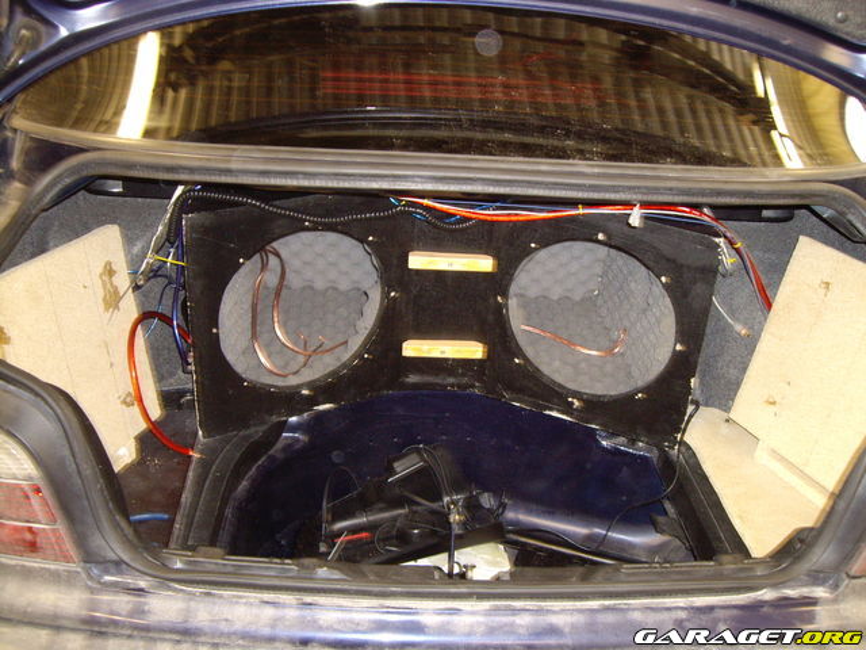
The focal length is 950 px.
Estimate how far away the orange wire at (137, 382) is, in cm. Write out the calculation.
Opposite edges: (159, 311), (163, 445)
Physical size ≈ 20.1 cm
Apparent size = √((163 - 159)² + (445 - 311)²) = 134 px
Distance = focal length · physical size / apparent size = 950 · 20.1 / 134 = 142.5 cm
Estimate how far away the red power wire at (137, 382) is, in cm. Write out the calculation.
Opposite edges: (160, 312), (166, 447)
Physical size ≈ 20.5 cm
Apparent size = √((166 - 160)² + (447 - 312)²) = 135 px
Distance = focal length · physical size / apparent size = 950 · 20.5 / 135 = 144.3 cm
